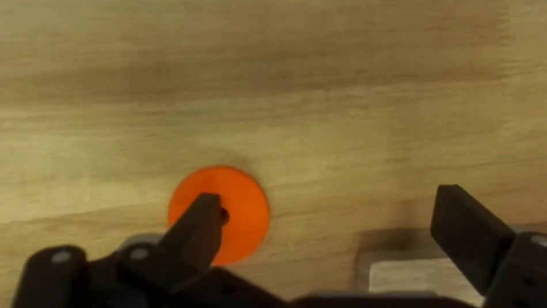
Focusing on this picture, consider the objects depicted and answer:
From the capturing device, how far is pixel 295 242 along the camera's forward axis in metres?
0.17

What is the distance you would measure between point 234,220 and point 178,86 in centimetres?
5.5

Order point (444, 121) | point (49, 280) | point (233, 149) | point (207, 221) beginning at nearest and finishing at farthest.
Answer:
1. point (49, 280)
2. point (207, 221)
3. point (233, 149)
4. point (444, 121)

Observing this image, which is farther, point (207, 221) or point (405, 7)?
point (405, 7)

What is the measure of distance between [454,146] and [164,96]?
0.12m

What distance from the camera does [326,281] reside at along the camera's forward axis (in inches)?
6.99

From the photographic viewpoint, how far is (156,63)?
15.1 cm

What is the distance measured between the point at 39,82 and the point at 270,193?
0.307 ft

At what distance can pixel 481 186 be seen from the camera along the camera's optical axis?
0.19 metres

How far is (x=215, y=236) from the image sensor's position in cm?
14.5

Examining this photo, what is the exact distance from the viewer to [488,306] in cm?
8.6

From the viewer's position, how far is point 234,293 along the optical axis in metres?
0.09

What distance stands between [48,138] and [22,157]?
0.037 feet

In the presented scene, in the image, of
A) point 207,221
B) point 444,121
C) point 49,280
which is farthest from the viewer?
point 444,121

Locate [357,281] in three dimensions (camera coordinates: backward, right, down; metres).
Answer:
(-0.178, 0.034, 0.053)

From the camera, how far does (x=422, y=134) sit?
0.18 metres

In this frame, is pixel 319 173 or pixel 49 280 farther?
pixel 319 173

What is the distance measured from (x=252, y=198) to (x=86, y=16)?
0.09m

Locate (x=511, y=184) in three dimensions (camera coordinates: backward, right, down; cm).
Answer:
(-19.4, 10.4, 1.3)

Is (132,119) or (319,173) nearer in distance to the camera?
(132,119)

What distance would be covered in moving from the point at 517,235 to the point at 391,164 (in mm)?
60

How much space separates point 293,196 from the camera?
0.557 ft

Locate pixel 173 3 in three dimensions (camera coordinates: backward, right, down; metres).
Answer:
(-0.150, -0.036, -0.054)
